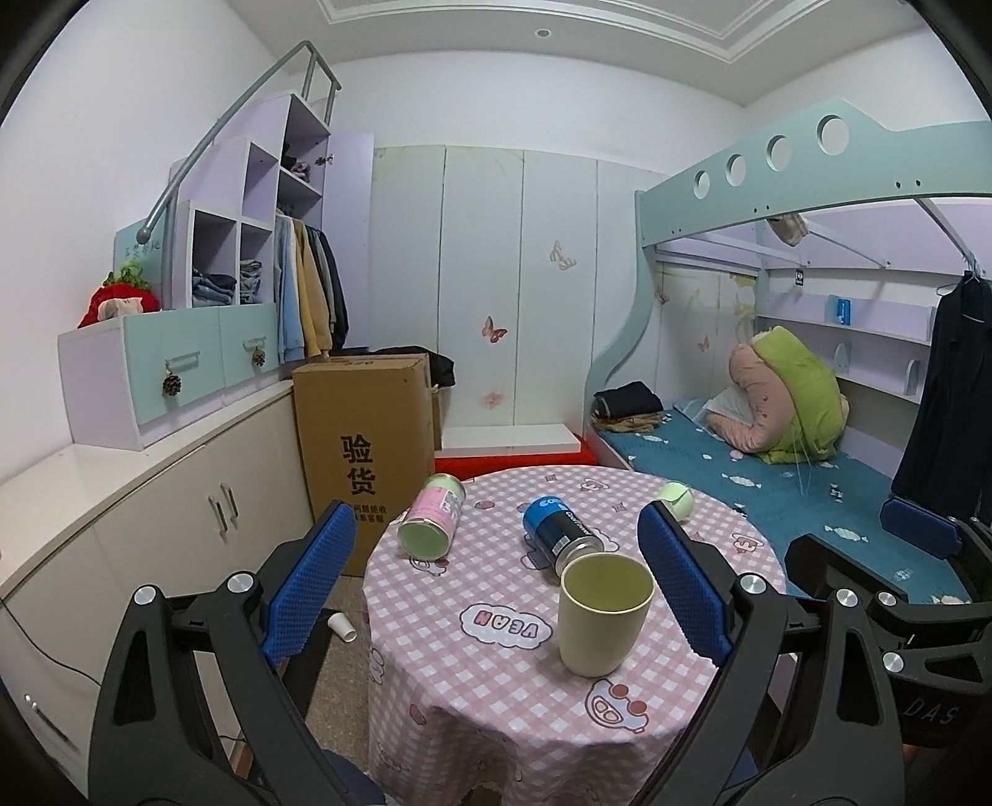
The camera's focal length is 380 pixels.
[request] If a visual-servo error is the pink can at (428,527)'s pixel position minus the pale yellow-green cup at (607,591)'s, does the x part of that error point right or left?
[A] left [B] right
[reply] [A] left
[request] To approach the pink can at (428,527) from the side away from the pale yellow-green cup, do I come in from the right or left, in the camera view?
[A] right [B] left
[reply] [B] left
